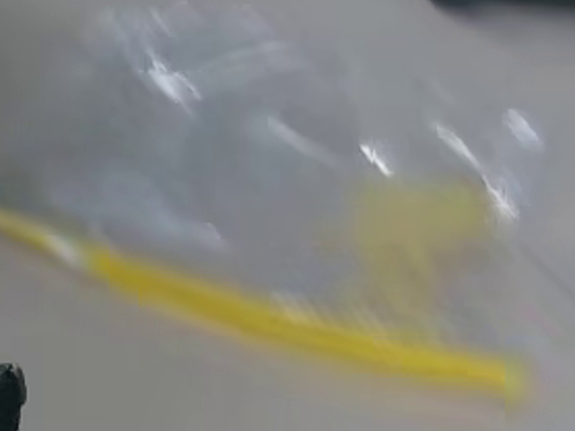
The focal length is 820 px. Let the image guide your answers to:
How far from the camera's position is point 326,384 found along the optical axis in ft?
0.914

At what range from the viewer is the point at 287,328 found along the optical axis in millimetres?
294

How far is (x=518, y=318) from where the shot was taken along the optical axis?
0.329 m

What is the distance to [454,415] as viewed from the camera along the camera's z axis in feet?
0.916

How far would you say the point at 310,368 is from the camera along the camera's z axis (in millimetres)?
283

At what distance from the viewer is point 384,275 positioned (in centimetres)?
32.8

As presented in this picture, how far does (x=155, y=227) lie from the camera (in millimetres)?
318
